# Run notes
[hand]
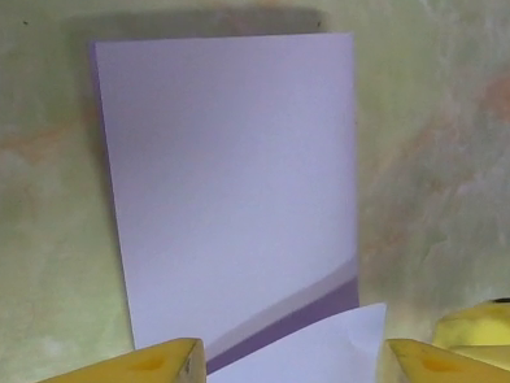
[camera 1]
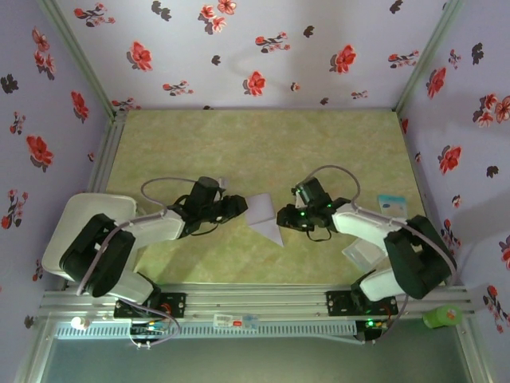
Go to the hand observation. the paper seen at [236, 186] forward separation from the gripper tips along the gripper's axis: 7.5 cm
